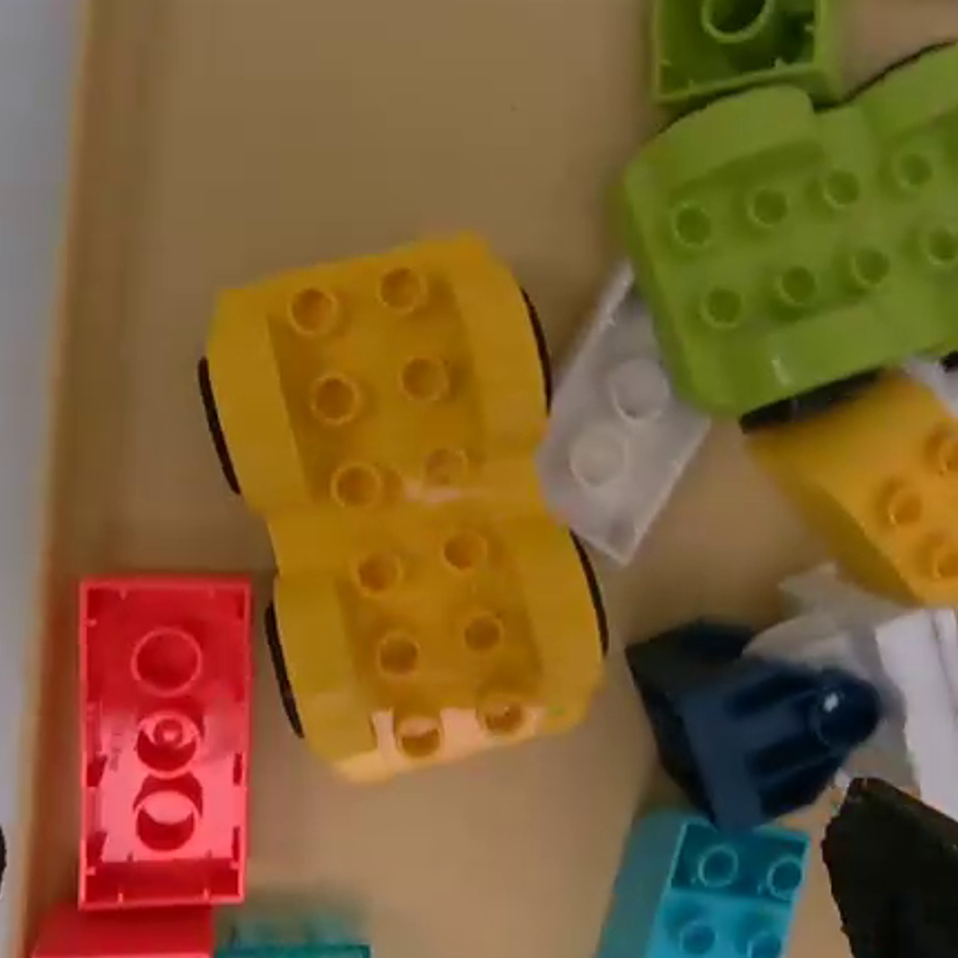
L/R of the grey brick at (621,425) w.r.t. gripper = right
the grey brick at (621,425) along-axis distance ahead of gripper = 9.8 centimetres
